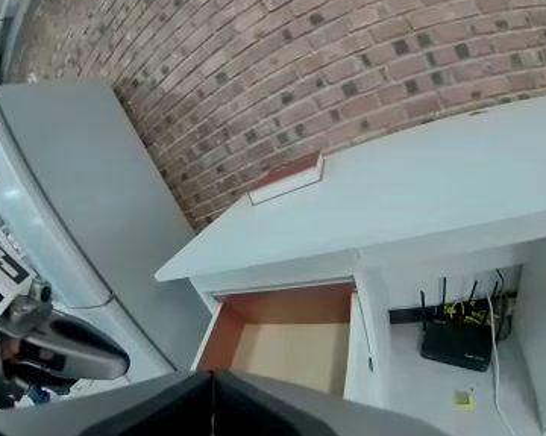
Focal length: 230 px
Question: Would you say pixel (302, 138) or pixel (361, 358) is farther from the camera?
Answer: pixel (302, 138)

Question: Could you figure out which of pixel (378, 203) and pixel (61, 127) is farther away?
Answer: pixel (61, 127)

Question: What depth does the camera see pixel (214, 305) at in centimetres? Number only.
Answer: 47

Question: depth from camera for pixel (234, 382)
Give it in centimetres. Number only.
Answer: 8

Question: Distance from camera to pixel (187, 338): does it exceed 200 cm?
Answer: No.

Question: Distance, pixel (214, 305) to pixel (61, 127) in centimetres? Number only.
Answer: 79

